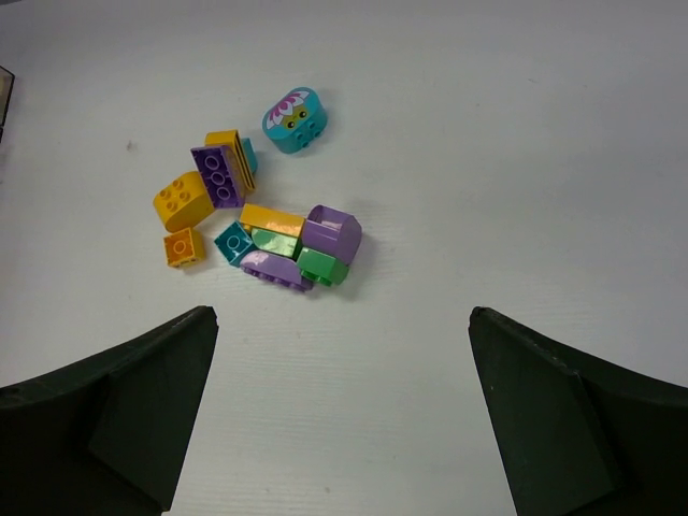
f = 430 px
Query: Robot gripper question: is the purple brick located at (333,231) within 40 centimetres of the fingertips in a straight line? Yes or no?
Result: Yes
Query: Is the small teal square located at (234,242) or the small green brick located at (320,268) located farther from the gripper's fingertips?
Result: small teal square
